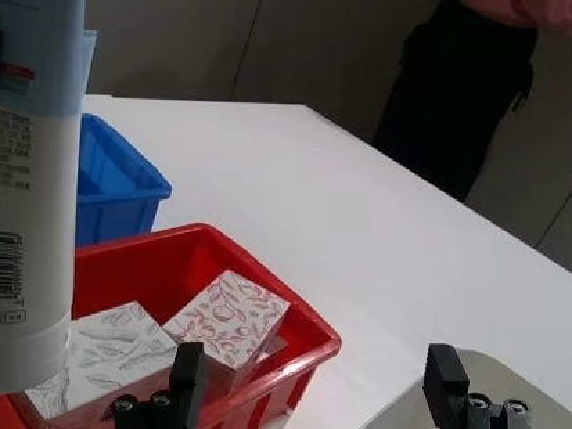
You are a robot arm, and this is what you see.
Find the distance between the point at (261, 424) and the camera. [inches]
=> 16.1 in
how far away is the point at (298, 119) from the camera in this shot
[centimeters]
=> 105.7 cm
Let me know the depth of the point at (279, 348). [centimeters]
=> 43.3 cm
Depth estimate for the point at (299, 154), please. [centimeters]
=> 92.4 cm
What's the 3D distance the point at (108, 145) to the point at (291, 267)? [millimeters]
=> 246 mm
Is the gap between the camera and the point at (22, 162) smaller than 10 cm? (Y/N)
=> N
